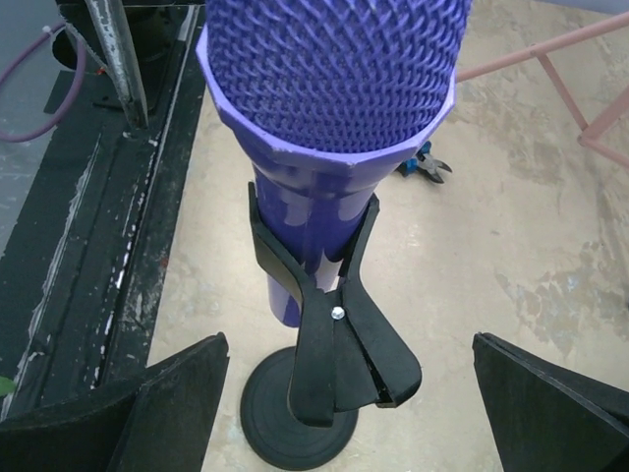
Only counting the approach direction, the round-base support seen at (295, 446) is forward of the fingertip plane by 7.4 cm.
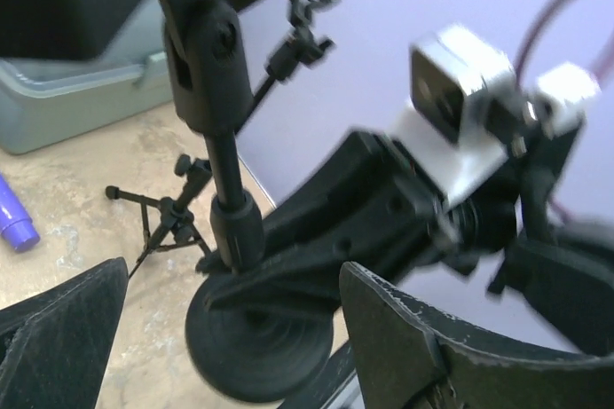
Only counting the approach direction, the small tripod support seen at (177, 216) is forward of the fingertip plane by 17.4 cm.
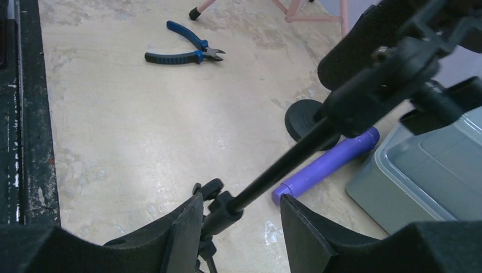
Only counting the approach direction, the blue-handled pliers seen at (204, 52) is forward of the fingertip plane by 39.8 cm.
